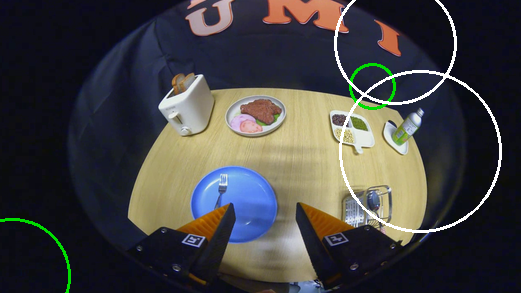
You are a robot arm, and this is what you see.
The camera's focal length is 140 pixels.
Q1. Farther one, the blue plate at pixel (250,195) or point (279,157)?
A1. Point (279,157).

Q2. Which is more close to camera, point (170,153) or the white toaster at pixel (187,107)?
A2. The white toaster at pixel (187,107).

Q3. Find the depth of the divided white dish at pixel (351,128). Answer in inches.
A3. Around 14.1 inches.

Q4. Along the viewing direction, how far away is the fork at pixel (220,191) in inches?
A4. Around 11.8 inches.

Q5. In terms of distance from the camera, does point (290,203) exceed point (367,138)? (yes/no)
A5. No.

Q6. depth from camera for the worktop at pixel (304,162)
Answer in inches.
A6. Around 13.0 inches.

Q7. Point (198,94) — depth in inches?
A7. Around 14.6 inches.

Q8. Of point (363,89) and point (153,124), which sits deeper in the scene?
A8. Point (153,124).

